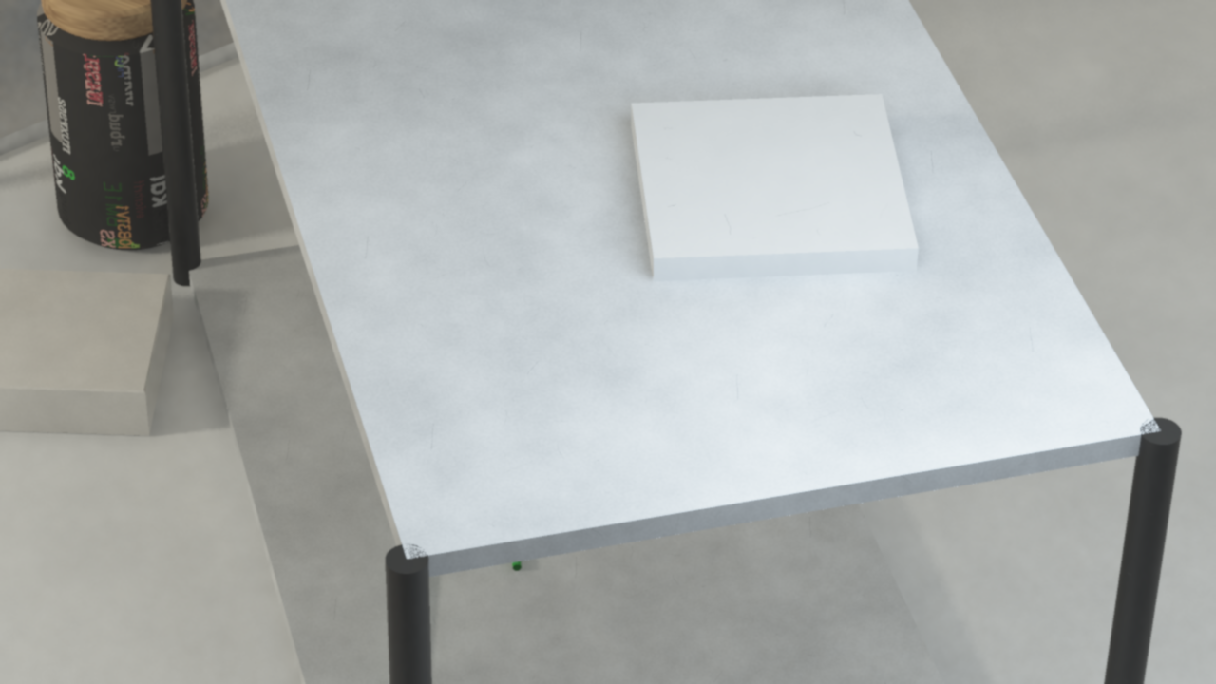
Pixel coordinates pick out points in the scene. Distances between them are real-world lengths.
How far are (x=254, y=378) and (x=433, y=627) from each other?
172 mm

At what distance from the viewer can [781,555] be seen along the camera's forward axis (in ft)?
4.726

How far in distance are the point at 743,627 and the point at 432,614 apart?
0.402ft

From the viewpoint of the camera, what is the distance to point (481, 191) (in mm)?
1203

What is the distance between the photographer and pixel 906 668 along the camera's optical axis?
54.78 inches

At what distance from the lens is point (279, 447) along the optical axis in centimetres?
148.7

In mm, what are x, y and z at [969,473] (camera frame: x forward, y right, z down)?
(1102, 111, 41)

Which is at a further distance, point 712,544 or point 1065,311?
point 712,544

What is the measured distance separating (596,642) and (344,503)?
5.13 inches

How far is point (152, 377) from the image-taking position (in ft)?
4.949

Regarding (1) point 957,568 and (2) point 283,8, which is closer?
(2) point 283,8

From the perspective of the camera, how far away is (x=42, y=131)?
1.666 m

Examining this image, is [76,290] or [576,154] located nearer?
[576,154]

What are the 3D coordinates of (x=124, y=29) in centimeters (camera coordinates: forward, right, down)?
(152.5, -20.6, -13.3)

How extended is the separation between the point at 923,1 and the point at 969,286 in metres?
0.619

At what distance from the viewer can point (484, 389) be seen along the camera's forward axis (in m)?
1.123

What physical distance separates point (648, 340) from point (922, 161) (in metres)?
0.136

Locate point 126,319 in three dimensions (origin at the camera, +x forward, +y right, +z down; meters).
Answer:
(1.526, -0.205, -0.010)

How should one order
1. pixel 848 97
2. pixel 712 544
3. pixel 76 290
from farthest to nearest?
pixel 76 290 > pixel 712 544 > pixel 848 97

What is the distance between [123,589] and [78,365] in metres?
0.116

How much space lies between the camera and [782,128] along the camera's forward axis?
1.217m

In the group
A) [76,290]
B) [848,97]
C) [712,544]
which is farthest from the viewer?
[76,290]

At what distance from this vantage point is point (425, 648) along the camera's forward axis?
3.544ft
